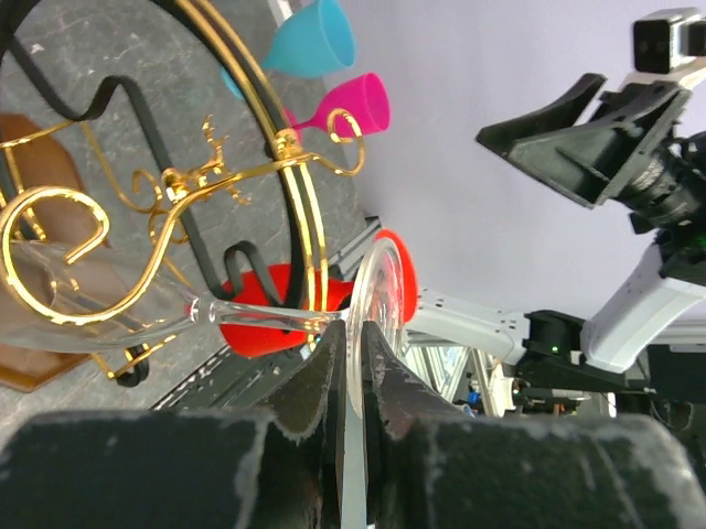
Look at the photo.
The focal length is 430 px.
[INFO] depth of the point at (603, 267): 0.783m
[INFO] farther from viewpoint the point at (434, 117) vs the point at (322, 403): the point at (434, 117)
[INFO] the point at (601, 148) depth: 0.313m
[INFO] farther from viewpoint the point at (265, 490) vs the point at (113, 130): the point at (113, 130)
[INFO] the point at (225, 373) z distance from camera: 0.531m
